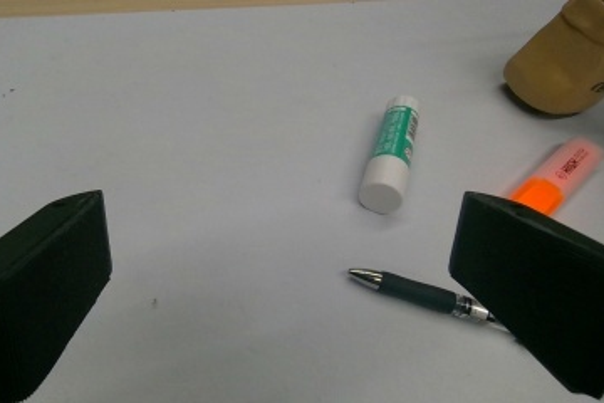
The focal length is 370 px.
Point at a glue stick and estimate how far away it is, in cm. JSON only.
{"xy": [383, 183], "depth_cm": 20.9}
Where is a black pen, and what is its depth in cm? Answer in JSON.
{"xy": [428, 296], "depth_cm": 18.6}
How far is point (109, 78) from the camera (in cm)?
26.9
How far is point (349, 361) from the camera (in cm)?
17.0
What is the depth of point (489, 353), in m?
0.180
